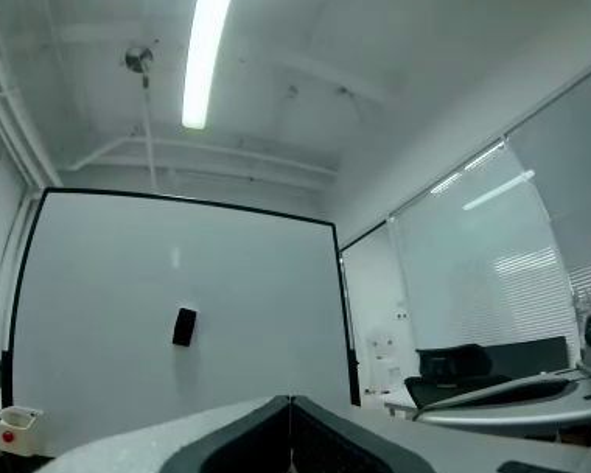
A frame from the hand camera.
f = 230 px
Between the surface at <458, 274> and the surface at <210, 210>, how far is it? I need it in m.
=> 1.83 m
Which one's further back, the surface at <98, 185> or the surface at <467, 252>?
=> The surface at <98, 185>
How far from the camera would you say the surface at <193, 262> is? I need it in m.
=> 0.74 m
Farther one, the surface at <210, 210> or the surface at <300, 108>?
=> The surface at <300, 108>
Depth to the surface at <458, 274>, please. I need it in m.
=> 1.65 m
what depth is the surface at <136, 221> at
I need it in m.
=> 0.71 m
